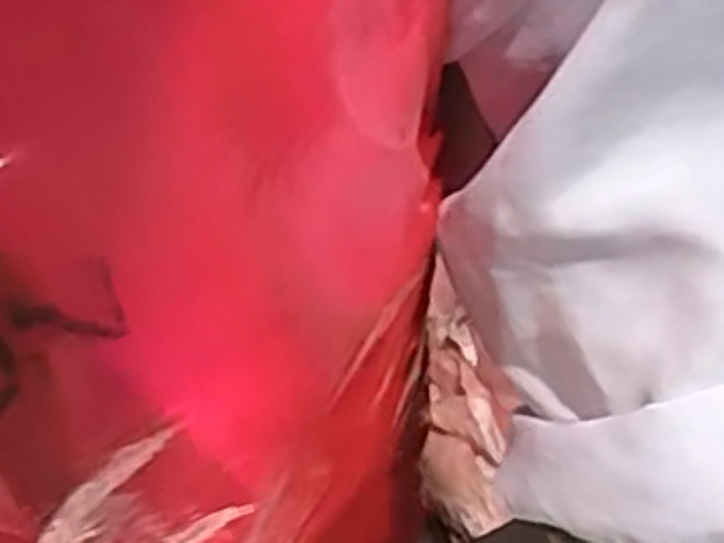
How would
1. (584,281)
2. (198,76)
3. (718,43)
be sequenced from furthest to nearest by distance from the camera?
1. (584,281)
2. (718,43)
3. (198,76)

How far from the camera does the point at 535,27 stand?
1.155 ft

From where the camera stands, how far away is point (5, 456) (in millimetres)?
263

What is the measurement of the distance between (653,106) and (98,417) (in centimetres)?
18.2

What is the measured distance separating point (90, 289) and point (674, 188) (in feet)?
0.616

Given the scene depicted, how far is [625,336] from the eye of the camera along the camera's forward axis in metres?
0.384

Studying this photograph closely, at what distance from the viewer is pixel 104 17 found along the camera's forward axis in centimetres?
22.0

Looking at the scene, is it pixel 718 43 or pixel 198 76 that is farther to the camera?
pixel 718 43

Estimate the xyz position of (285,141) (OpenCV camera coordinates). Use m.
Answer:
(-0.018, -0.031, 0.278)

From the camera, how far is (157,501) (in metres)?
0.314

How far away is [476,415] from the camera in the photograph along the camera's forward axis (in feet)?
3.439

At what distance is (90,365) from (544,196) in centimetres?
16.3

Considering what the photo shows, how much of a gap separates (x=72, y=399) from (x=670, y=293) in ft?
0.659

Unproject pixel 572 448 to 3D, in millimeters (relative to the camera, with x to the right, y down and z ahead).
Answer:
(70, 60, 402)

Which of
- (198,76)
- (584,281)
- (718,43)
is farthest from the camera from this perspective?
(584,281)

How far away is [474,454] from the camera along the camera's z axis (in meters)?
1.043

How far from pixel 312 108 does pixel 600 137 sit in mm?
106

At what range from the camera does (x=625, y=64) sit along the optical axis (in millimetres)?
336

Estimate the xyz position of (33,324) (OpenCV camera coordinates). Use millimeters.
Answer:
(-68, 11, 235)

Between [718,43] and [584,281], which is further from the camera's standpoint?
[584,281]

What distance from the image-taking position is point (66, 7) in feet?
0.698

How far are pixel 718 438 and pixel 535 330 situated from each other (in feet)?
0.238
